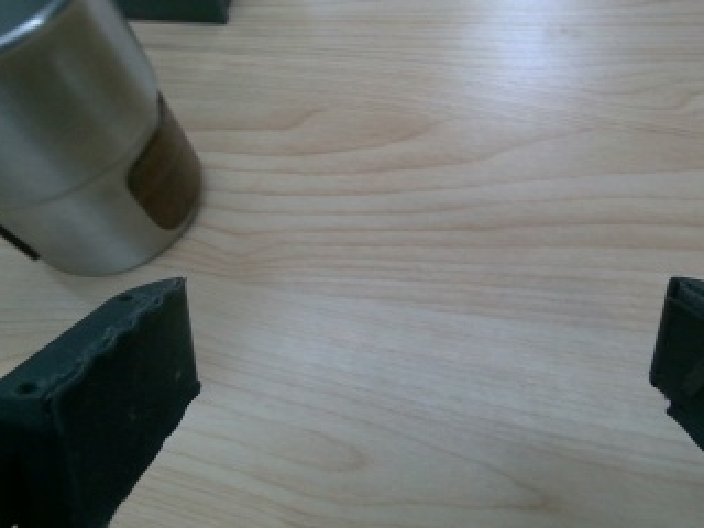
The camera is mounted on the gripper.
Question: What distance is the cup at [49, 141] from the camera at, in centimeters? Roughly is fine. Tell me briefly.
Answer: In this image, the depth of the cup at [49, 141] is roughly 12 cm.

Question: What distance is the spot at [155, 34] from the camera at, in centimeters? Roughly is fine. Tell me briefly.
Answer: In this image, the depth of the spot at [155, 34] is roughly 25 cm.

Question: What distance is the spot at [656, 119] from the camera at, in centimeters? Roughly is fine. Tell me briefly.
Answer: In this image, the depth of the spot at [656, 119] is roughly 18 cm.

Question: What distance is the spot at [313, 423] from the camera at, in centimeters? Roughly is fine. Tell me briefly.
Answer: In this image, the depth of the spot at [313, 423] is roughly 14 cm.

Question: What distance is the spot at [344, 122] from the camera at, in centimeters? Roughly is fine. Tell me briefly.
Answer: In this image, the depth of the spot at [344, 122] is roughly 20 cm.

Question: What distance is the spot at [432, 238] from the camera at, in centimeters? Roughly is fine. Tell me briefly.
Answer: In this image, the depth of the spot at [432, 238] is roughly 16 cm.

